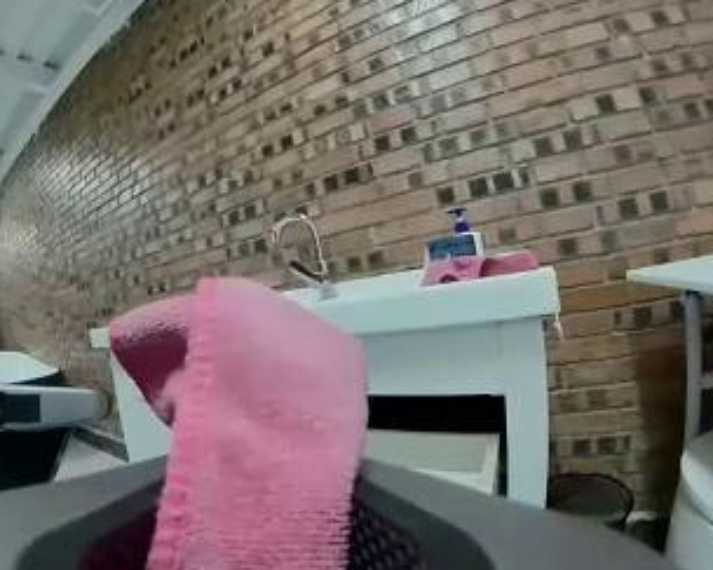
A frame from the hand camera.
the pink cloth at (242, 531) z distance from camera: 6.0 cm
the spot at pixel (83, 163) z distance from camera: 164.0 cm
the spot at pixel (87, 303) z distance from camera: 168.1 cm
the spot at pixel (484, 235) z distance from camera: 88.5 cm
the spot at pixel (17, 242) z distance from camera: 226.0 cm
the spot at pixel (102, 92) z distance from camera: 154.1 cm
